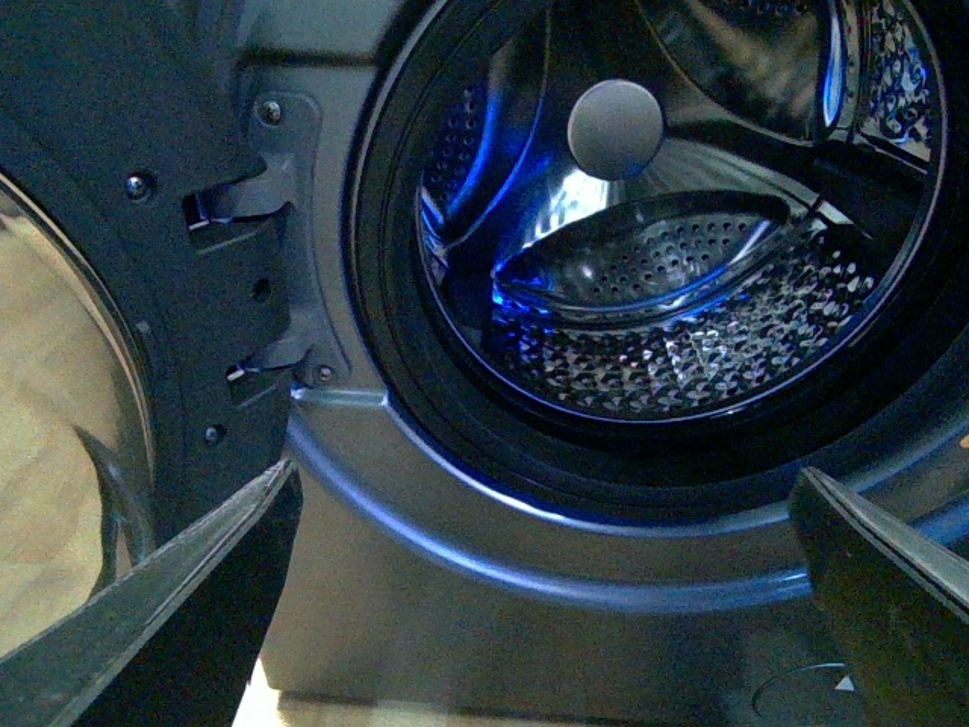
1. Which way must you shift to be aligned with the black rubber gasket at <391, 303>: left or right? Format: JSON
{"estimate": "left"}
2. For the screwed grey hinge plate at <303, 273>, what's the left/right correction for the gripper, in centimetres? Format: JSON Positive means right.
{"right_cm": -10.9}
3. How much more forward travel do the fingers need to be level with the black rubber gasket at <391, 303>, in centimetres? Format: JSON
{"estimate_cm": 24.4}
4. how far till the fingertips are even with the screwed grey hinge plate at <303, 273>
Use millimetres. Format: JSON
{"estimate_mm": 236}
